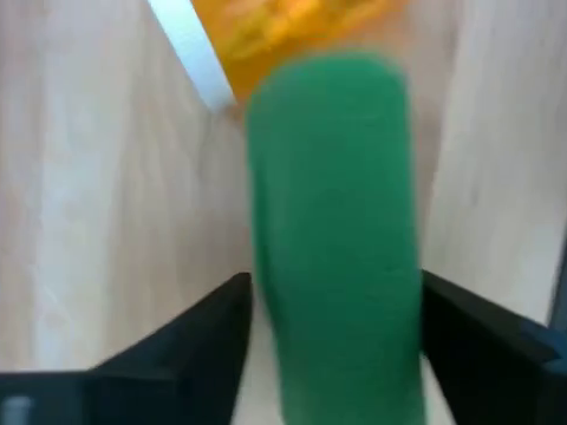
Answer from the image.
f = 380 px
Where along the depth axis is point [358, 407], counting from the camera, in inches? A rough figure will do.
Roughly 3 in

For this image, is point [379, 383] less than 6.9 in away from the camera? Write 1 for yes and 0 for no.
1

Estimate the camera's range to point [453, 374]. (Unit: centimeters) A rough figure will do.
Roughly 8 cm

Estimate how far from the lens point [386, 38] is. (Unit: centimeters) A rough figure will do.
Roughly 9 cm

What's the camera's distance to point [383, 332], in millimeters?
Roughly 85 mm

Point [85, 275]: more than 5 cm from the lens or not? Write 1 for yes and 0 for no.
1

